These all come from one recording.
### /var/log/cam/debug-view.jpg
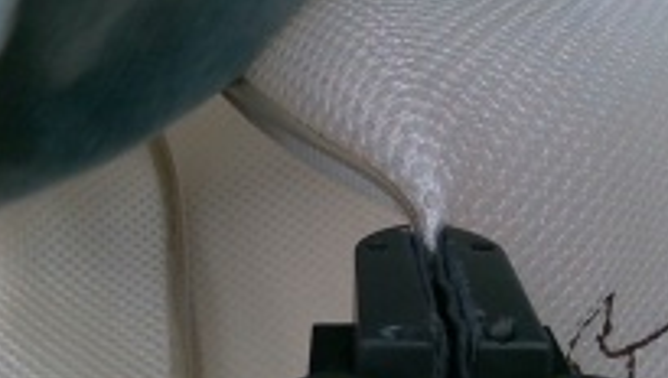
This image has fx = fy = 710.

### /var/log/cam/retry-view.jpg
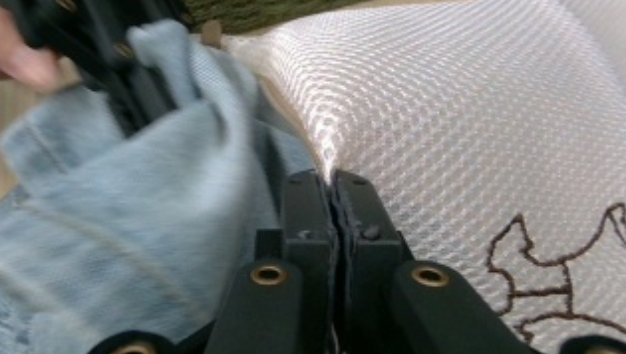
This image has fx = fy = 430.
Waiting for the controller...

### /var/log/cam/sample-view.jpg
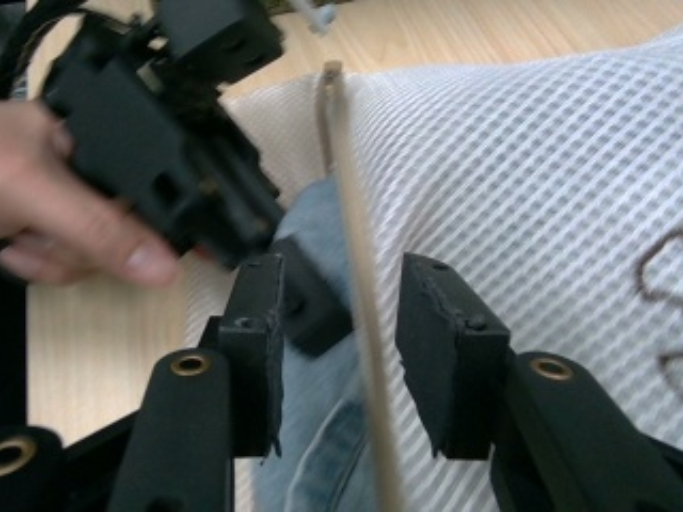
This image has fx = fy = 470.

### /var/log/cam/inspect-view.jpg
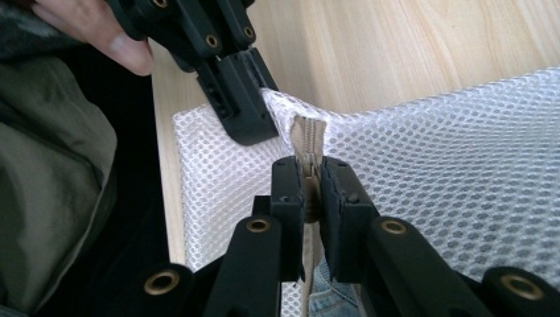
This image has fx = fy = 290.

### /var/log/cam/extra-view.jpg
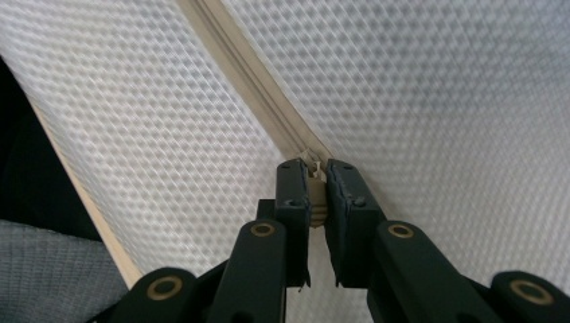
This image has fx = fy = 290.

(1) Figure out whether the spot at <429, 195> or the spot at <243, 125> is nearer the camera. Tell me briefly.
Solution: Looks like the spot at <243, 125>.
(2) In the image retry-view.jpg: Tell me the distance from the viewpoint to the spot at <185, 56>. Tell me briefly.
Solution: I'd estimate 165 millimeters.
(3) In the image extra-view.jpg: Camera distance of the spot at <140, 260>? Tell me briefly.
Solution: Approximately 139 millimeters.
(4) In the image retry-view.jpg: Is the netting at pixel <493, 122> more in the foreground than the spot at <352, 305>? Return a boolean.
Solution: False
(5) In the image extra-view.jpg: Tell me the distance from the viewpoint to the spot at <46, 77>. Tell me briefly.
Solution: It's 125 millimeters away.
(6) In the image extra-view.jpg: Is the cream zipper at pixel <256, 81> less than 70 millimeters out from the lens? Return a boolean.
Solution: False
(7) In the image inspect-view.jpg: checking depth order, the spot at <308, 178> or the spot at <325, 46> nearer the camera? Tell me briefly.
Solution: The spot at <308, 178> is the nearer one.
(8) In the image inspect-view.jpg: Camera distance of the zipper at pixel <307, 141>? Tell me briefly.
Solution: Approximately 113 millimeters.
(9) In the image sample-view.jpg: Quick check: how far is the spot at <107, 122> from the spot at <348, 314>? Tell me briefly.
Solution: Roughly 103 millimeters.
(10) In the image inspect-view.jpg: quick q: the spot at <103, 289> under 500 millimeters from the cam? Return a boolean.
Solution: True
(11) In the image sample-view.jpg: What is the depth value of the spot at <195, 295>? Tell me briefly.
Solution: The depth is 231 millimeters.
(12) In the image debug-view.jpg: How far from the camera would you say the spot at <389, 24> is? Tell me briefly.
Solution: I'd say 163 millimeters.
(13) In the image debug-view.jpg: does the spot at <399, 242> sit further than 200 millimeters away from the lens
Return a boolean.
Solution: False
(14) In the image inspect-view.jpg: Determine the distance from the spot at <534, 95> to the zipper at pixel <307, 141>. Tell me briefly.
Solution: Roughly 159 millimeters.
